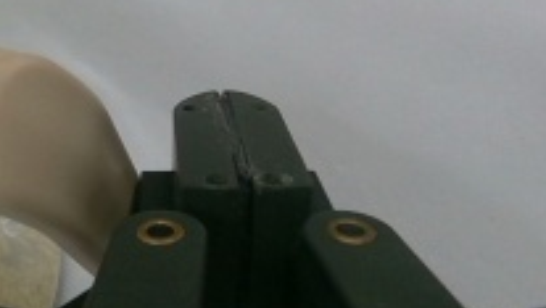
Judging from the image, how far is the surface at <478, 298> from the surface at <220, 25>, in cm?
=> 10.0 cm.
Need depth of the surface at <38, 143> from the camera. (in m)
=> 0.079 m.
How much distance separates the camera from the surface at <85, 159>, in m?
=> 0.085 m.
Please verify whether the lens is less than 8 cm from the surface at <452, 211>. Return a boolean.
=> False
